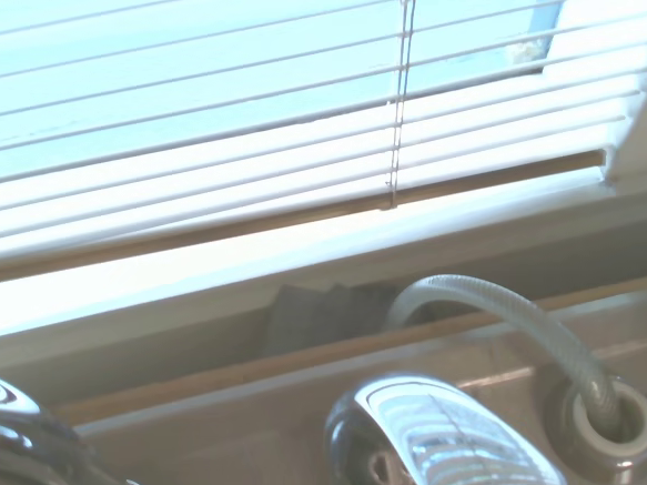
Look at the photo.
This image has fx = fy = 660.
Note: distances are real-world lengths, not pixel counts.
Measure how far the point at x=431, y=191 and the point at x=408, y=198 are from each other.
1.9 centimetres

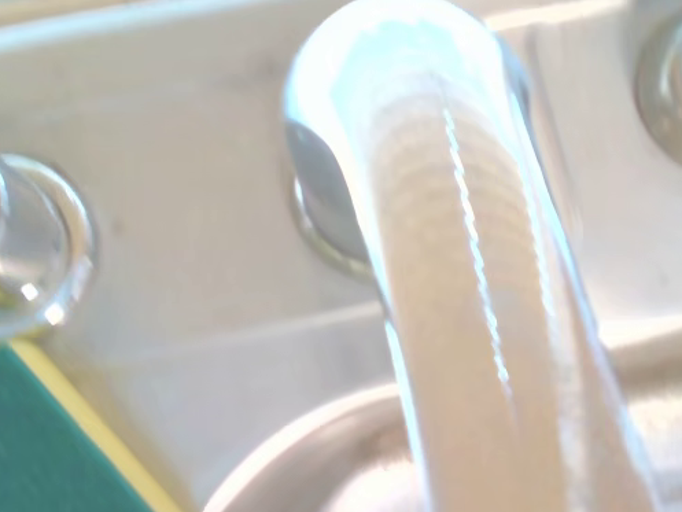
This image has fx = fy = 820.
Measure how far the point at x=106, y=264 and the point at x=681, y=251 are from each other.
18.7 centimetres

